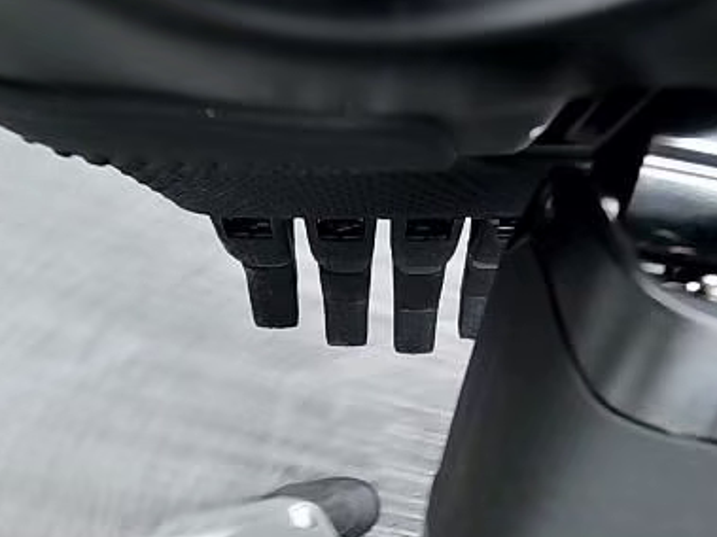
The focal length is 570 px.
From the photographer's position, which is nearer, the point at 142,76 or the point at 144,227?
the point at 142,76

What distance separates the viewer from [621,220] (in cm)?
5.6

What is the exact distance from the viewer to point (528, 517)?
0.196 ft

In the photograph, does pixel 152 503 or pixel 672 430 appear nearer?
pixel 672 430

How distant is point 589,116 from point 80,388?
23.91 inches

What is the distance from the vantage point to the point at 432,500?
0.252 feet

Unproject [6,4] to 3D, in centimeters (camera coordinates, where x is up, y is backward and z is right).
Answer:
(2.2, -5.3, -3.0)

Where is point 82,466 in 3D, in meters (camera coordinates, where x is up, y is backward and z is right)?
(-0.190, -0.547, -0.263)

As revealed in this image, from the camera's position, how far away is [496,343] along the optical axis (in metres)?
0.062

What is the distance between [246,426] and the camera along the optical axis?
57.8 cm

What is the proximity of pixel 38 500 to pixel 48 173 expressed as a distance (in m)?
0.338

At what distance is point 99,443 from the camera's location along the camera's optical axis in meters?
0.556

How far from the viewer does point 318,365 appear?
610 mm

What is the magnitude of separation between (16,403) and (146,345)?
128mm

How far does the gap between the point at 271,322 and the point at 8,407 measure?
0.510 m

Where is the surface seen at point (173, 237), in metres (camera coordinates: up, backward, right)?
(0.031, -0.641, -0.199)

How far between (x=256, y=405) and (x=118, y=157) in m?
0.545

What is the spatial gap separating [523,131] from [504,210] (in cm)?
2.9

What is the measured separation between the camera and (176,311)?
0.612 m

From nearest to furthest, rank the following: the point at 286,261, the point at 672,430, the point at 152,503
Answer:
the point at 672,430 → the point at 286,261 → the point at 152,503

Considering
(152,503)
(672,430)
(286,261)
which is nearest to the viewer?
(672,430)

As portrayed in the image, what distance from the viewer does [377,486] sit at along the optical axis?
57.2 cm

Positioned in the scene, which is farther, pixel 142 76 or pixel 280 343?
pixel 280 343
